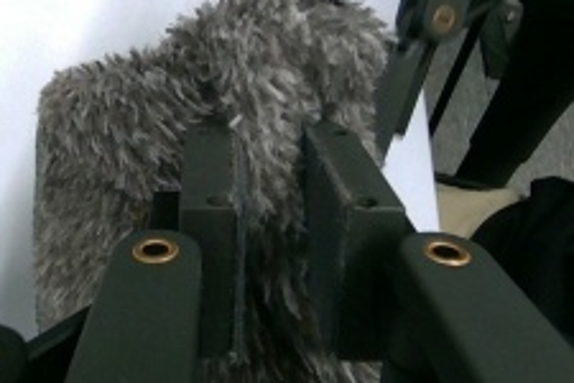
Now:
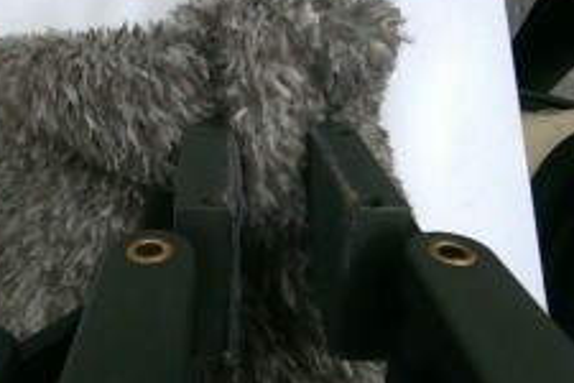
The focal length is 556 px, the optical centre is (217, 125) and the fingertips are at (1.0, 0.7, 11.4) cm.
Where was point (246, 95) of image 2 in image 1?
[240, 102]
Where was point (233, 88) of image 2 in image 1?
[228, 96]
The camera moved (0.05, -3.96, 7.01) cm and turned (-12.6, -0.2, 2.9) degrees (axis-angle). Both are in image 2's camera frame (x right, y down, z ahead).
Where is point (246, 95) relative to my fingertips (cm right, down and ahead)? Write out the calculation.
Match in image 1: (240, 102)
Lens distortion: small
Corrected for the turn = (240, 102) rotated by (12.6, 0.2, -2.9) degrees = (238, -25)
Disparity in y = -25 - 95 = -120 px
Pixels from centre = -25 - 125 = -150 px
Depth = (focal length * move down - pixels from centre * move ahead) / disparity = (556 * (-3.96) - (-150) * 7.01) / (-120) = (-2201.76 - (-1051.5)) / (-120) = -1150.26 / (-120) = 9.6 cm
Right of the camera = (x - centre x) * depth / focal length = (246 - 217) * 9.6 / 556 = 0.5 cm
Down from the camera = (y - centre y) * depth / focal length = (95 - 125) * 9.6 / 556 = -0.5 cm
From the fingertips = (right, down, depth) - fingertips = (0.5, -0.5, 9.6) - (1.0, 0.7, 11.4) = (-0.5, -1.2, -1.8) cm
Is that point where the fingertips would close? maybe
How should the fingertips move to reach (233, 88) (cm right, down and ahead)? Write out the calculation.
Match in image 1: (228, 96)
Lens distortion: small
Corrected for the turn = (228, 96) rotated by (12.6, 0.2, -2.9) degrees = (226, -31)
Disparity in y = -31 - 88 = -119 px
Pixels from centre = -31 - 125 = -156 px
Depth = (focal length * move down - pixels from centre * move ahead) / disparity = (556 * (-3.96) - (-156) * 7.01) / (-119) = (-2201.76 - (-1093.56)) / (-119) = -1108.2 / (-119) = 9.3 cm
Right of the camera = (x - centre x) * depth / focal length = (233 - 217) * 9.3 / 556 = 0.3 cm
Down from the camera = (y - centre y) * depth / focal length = (88 - 125) * 9.3 / 556 = -0.6 cm
From the fingertips = (right, down, depth) - fingertips = (0.3, -0.6, 9.3) - (1.0, 0.7, 11.4) = (-0.7, -1.3, -2.1) cm
Is that point where the fingertips would close? no
